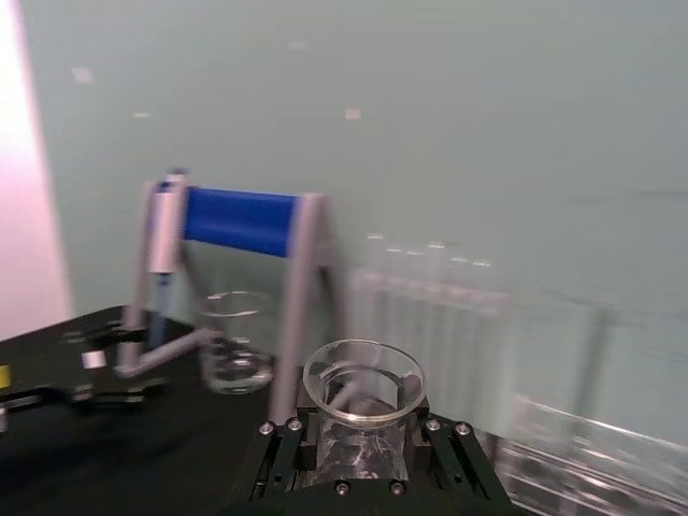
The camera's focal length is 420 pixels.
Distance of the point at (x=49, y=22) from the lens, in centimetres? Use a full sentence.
In this image, the depth of the point at (x=49, y=22) is roughly 80.2 cm.

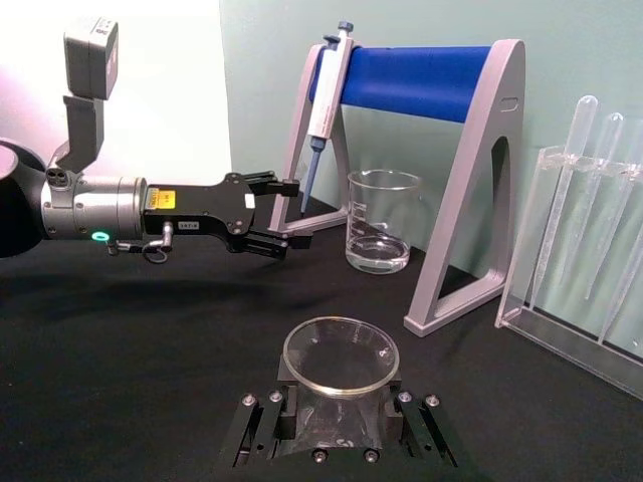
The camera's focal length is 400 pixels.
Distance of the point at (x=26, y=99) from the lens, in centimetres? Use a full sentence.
In this image, the depth of the point at (x=26, y=99) is roughly 81.9 cm.

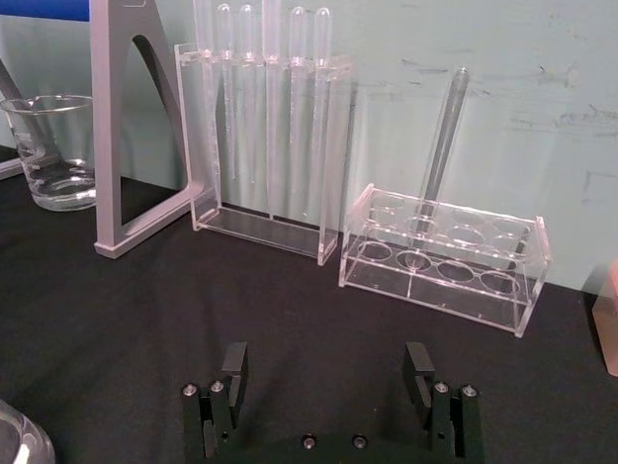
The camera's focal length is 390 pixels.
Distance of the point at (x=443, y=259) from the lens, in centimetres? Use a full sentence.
In this image, the depth of the point at (x=443, y=259) is roughly 37.9 cm.

